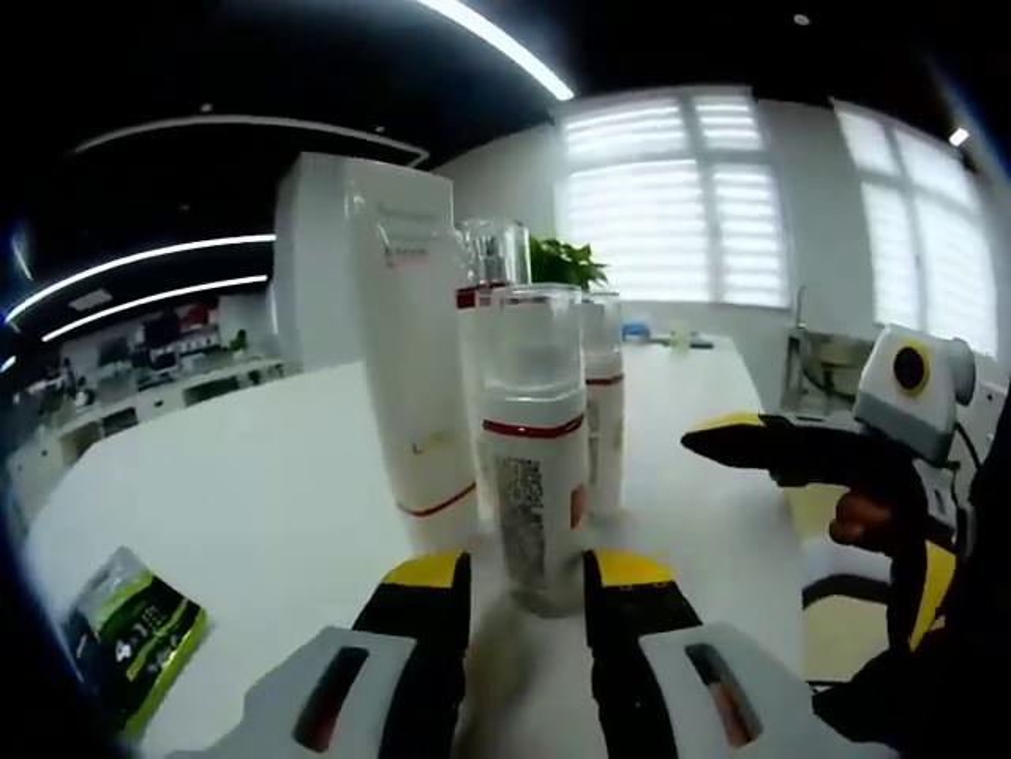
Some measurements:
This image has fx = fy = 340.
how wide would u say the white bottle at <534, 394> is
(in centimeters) Best guess: 3.0 cm.
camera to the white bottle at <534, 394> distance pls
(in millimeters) Roughly 91 mm.
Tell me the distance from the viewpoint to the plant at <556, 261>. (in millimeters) 900 mm or so.
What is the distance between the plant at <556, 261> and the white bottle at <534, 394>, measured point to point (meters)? That's roughly 0.905 m.
